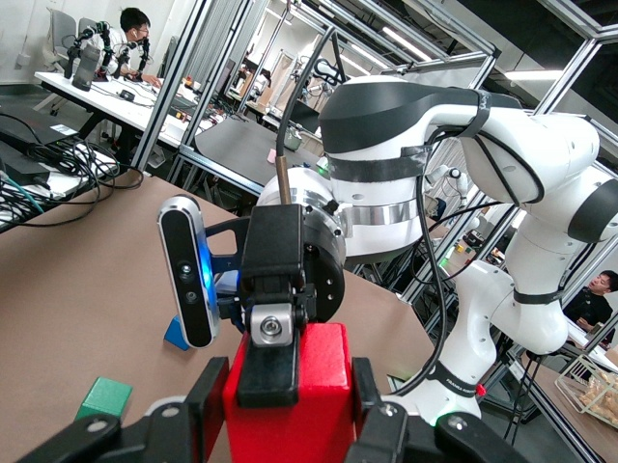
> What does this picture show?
A white robot arm stands over a brown tabletop in a lab, seen from a camera close to a black gripper and a red block.
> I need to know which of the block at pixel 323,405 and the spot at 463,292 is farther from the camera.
the spot at 463,292
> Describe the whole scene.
A white and grey robot arm reaches over a brown table, with a black gripper and a red block close to the camera and small green and blue blocks on the tabletop. Tangled black cables lie on the left, and metal frames surround the work area. Behind them is a workspace with desks, more robot arms and people sitting.
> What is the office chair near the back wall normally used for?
Sitting on
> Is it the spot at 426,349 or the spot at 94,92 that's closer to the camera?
the spot at 426,349
